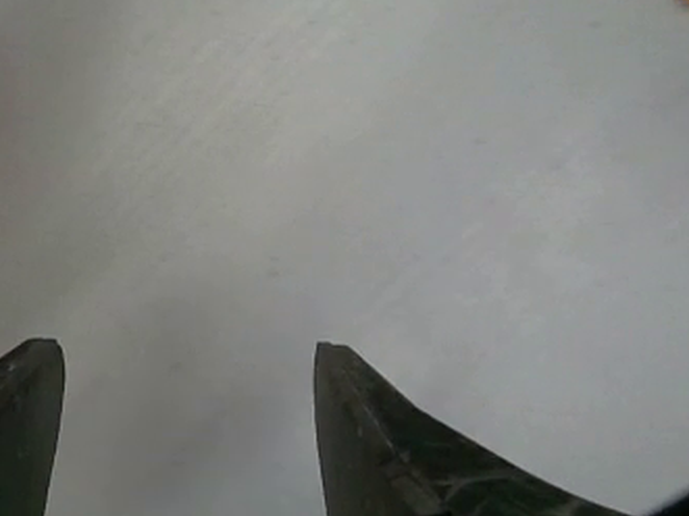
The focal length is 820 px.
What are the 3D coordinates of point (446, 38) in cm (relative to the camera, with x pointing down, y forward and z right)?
(-5.8, 22.3, 2.6)

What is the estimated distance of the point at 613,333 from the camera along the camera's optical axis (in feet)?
0.768

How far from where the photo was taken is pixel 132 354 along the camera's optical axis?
224 millimetres

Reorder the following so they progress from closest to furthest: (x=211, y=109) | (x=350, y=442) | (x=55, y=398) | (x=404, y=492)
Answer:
(x=404, y=492) < (x=350, y=442) < (x=55, y=398) < (x=211, y=109)

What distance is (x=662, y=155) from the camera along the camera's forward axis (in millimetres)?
230

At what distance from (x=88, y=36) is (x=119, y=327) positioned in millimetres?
81

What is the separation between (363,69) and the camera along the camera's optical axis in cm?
22.2

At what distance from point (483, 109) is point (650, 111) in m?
0.043

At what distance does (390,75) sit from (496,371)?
0.280ft

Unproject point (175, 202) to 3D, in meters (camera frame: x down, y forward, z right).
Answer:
(-0.015, 0.221, -0.046)

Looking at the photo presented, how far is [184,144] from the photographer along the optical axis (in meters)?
0.220

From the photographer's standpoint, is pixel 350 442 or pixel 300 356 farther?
pixel 300 356

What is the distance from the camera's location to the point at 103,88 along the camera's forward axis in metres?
0.217

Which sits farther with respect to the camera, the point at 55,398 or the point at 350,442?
the point at 55,398

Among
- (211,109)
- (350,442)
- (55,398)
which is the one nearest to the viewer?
(350,442)

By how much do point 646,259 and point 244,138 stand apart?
0.368ft

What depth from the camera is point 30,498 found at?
0.395 feet

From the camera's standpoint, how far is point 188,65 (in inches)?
8.58

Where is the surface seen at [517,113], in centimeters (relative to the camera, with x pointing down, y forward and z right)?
(-3.8, 22.6, 4.5)

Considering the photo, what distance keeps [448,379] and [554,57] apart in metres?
0.090

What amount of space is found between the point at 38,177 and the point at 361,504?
0.155 meters

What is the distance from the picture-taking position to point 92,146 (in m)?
0.218

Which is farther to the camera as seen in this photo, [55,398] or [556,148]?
[556,148]
